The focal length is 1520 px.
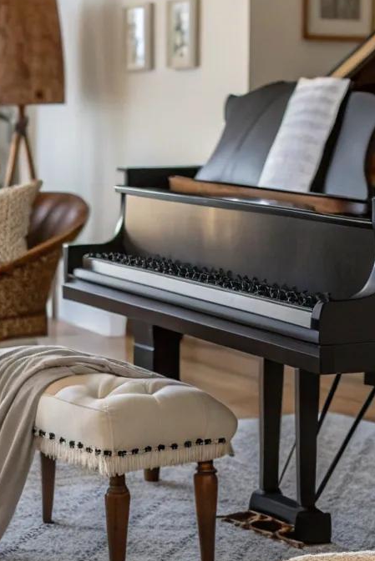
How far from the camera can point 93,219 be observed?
29.5 feet

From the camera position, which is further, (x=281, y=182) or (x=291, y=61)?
(x=291, y=61)

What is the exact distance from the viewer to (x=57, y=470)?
5158mm

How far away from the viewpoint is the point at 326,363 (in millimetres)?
3647

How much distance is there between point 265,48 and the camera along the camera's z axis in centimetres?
748

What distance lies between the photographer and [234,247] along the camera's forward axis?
174 inches

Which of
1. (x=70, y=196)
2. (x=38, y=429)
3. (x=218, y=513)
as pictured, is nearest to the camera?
(x=38, y=429)

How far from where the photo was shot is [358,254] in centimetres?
390

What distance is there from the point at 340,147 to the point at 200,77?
11.6ft

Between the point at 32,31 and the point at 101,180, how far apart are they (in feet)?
3.22

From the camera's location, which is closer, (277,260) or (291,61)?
(277,260)

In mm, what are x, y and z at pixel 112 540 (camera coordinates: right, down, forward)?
(-183, 634, 3676)

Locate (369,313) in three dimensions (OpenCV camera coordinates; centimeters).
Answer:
(44, 8, 371)

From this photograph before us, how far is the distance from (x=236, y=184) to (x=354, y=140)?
553 mm

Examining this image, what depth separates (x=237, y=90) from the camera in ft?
24.8

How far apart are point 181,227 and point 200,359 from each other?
9.72 feet

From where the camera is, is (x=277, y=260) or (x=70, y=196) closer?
(x=277, y=260)

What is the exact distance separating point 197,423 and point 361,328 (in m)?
0.48

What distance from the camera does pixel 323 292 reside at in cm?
402

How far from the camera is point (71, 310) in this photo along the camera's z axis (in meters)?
9.22

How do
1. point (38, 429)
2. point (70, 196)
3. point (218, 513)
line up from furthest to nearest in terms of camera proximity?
point (70, 196) > point (218, 513) > point (38, 429)

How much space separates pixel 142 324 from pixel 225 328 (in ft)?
2.89

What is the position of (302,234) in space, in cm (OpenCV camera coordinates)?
(31, -12, 412)
